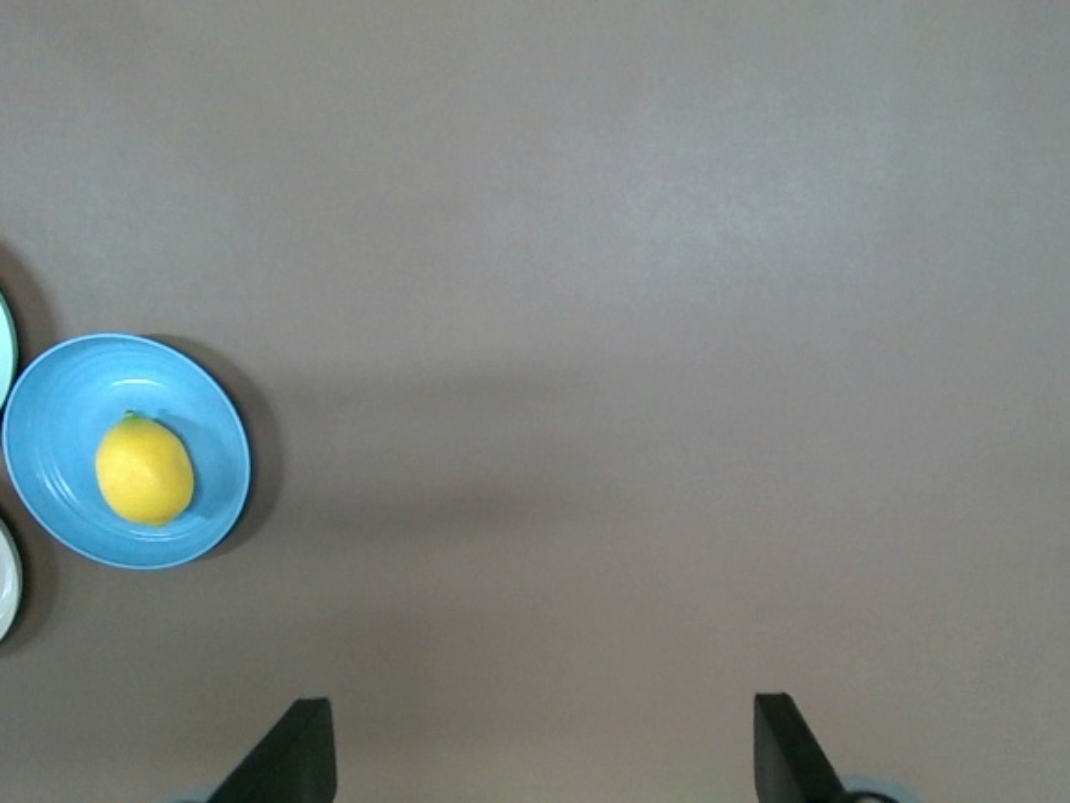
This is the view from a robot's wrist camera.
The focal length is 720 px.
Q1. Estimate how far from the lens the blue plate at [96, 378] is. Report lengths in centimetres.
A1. 57.8 centimetres

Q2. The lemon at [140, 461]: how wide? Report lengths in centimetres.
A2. 8.1 centimetres

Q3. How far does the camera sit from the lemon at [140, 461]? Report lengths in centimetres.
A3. 54.5 centimetres

